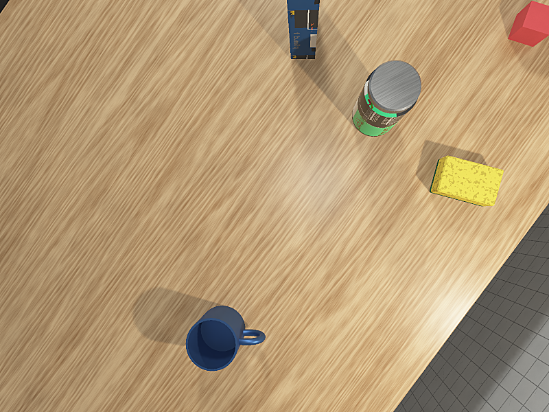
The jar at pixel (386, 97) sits forty-seven centimetres from the camera.
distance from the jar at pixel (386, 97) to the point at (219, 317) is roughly thirty-eight centimetres
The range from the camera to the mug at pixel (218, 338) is sixty-two centimetres.
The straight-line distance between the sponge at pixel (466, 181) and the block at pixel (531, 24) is twenty-five centimetres.
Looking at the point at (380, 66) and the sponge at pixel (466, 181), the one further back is the sponge at pixel (466, 181).
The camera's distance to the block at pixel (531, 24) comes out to fifty-six centimetres.
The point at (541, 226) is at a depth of ninety-three centimetres.
